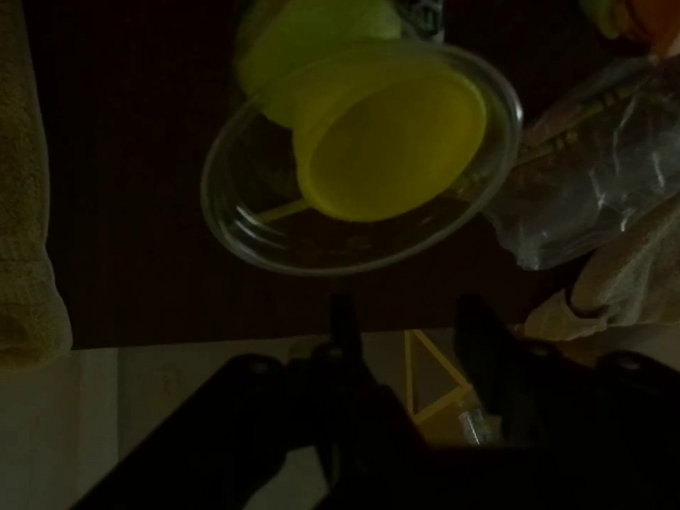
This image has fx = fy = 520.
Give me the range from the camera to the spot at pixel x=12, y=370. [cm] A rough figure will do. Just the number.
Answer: 38
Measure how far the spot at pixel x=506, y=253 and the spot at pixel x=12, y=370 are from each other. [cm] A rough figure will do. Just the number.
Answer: 40
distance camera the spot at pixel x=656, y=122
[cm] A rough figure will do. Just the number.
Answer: 29
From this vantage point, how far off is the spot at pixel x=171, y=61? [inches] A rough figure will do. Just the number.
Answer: 9
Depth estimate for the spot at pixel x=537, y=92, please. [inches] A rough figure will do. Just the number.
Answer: 11
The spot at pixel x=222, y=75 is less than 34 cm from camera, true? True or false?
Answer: True.
